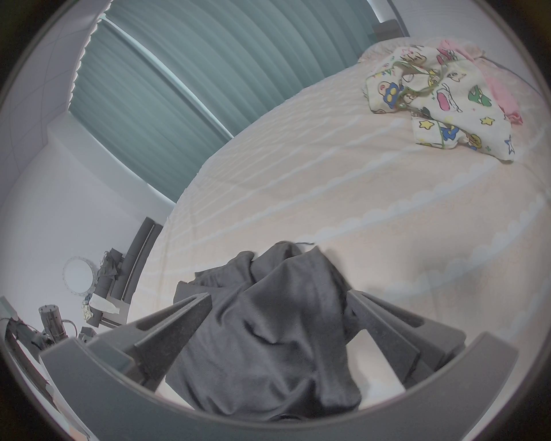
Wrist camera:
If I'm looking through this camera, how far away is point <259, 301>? Approximately 11.9 cm
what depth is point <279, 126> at Approximately 52.5 cm
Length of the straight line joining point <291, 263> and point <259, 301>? Approximately 4.5 cm
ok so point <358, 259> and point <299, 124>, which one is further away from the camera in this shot Point <299, 124>
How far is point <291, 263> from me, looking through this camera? Approximately 13.6 cm
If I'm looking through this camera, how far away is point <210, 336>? Approximately 15.3 cm
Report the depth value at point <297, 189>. Approximately 24.0 cm
